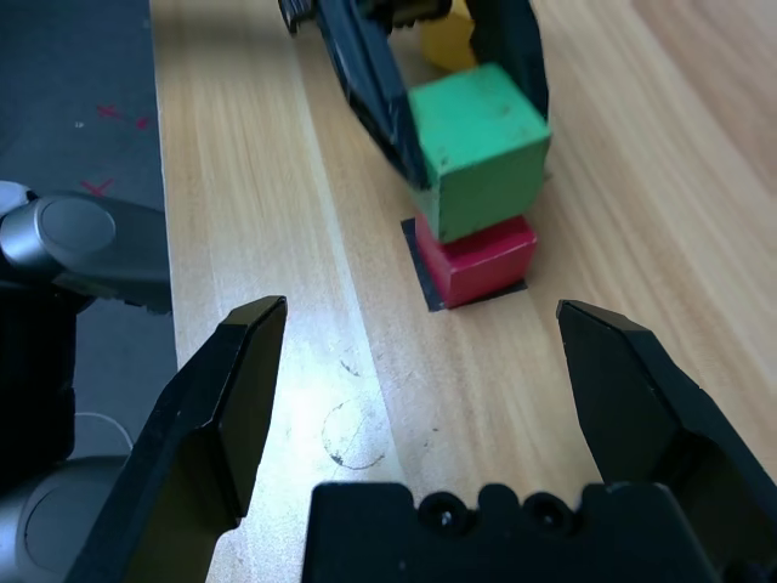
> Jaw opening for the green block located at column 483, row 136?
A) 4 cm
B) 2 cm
A
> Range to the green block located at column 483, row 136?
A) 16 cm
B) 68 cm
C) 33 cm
A
